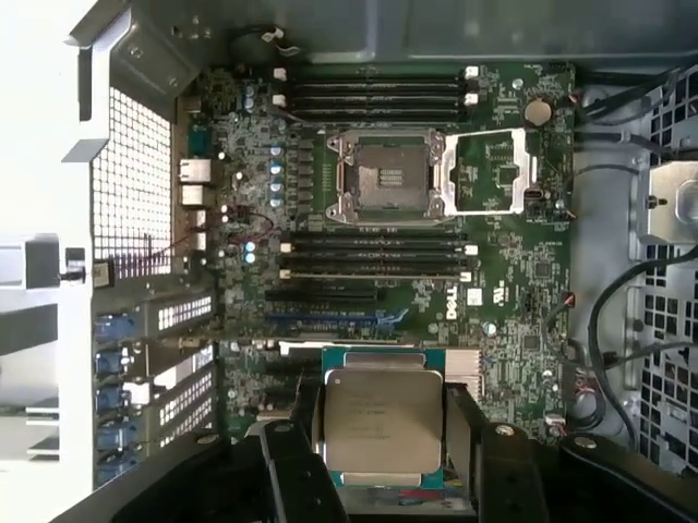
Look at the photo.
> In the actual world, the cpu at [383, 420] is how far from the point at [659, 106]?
about 344 mm
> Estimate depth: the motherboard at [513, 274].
about 348 mm
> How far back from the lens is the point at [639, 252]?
about 352 mm
